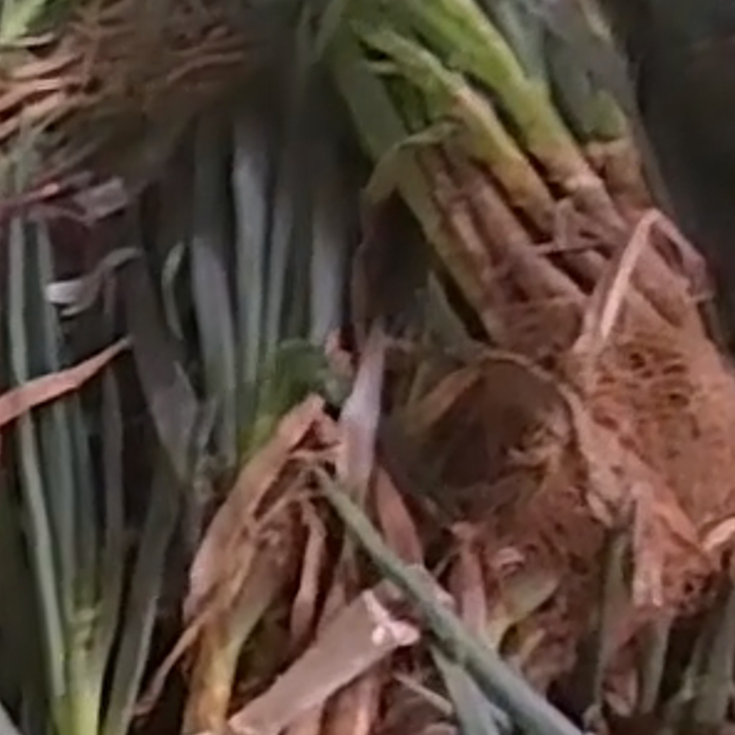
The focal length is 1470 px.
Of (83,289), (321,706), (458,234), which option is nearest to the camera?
(321,706)

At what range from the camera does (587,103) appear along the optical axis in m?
0.995

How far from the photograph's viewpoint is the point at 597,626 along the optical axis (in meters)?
0.898

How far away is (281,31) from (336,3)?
1.94 inches

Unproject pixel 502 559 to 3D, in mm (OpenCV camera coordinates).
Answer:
(82, 116, 886)

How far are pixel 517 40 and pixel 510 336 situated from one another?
0.769 ft

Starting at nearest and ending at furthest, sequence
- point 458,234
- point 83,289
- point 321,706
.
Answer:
point 321,706
point 458,234
point 83,289

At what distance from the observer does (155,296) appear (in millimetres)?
1080

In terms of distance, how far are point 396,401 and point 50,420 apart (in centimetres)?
25.6

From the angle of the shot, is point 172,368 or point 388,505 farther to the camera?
point 172,368

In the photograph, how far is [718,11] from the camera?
1.000 meters

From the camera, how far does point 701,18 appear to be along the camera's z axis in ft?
3.310

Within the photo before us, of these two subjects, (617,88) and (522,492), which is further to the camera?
(617,88)

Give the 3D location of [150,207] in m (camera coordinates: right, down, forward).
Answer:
(-0.177, -0.131, 1.194)

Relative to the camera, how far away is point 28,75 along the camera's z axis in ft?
4.022

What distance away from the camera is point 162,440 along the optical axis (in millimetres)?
977

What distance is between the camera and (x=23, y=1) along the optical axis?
122.8 centimetres

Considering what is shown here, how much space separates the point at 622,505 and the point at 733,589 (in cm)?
11.7

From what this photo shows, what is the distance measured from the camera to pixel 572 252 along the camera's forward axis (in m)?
0.916

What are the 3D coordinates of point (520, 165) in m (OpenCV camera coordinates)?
(0.100, -0.133, 0.962)

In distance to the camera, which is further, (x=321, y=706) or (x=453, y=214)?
(x=453, y=214)

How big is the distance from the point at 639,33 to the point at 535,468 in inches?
14.26

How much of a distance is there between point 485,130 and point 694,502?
28.8cm
